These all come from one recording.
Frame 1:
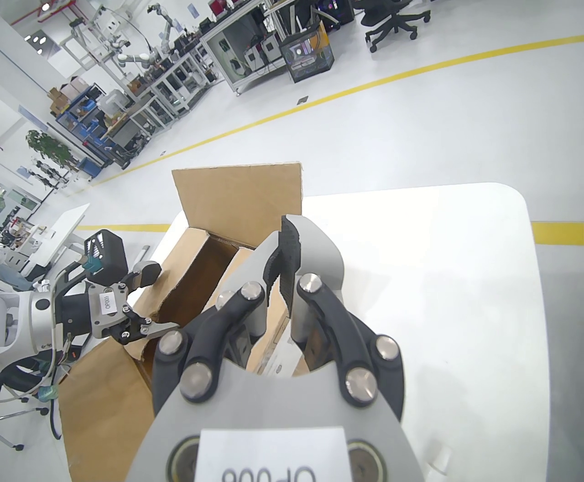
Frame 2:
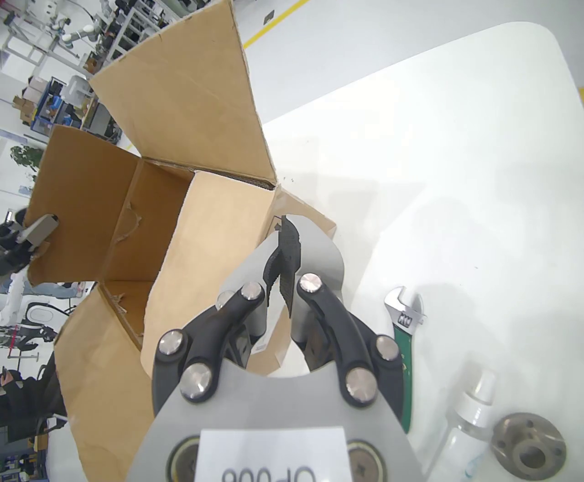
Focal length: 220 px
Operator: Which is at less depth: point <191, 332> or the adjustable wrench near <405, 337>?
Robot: point <191, 332>
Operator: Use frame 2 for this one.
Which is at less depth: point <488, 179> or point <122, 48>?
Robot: point <488, 179>
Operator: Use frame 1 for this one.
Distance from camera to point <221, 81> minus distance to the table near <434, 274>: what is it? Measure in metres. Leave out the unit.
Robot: 3.94
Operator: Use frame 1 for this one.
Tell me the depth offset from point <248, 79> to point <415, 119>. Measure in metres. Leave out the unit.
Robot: -1.71
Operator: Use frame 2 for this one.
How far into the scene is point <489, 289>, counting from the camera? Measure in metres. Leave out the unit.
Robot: 0.20
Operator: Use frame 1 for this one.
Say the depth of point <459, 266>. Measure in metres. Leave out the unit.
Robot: 0.32
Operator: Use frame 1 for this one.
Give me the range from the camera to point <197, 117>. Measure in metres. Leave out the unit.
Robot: 3.73
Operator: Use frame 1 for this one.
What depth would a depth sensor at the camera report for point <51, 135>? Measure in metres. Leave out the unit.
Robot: 3.93
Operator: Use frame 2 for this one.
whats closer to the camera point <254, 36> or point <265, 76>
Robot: point <265, 76>
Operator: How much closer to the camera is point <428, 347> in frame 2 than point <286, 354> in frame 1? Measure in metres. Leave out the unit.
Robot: 0.16
